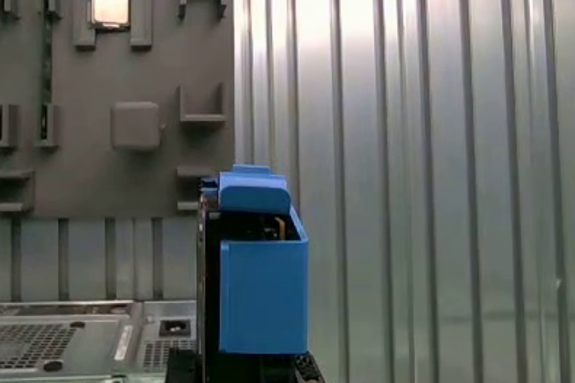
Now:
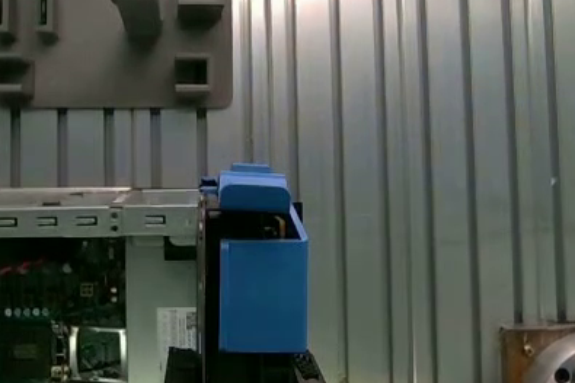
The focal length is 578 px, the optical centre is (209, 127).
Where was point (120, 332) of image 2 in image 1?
out of view
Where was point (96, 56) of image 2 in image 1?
[97, 165]
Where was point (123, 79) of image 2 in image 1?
[124, 188]
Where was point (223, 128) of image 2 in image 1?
hidden
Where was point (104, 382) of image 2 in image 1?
out of view
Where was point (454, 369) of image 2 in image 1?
out of view
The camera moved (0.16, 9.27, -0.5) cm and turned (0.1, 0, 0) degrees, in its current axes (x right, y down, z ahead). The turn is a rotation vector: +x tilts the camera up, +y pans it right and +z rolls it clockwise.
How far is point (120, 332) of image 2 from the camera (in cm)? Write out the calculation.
Match in image 1: out of view, so can't triangulate
Estimated depth ≈ 46.5 cm
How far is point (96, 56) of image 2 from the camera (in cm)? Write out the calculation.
Match in image 1: (97, 165)
Lens distortion: small
Without the rotation = (97, 165) rotated by (-0.1, 0, 0) degrees = (97, 166)
Parallax in y = 166 - 56 = 110 px
Pixels from centre = 166 - 127 = 39 px
Depth = (focal length × move down - pixels from centre × move ahead) / parallax = (578 × 9.27 - 39 × (-0.5)) / 110 = (5358.06 - (-19.5)) / 110 = 5377.56 / 110 = 48.9 cm
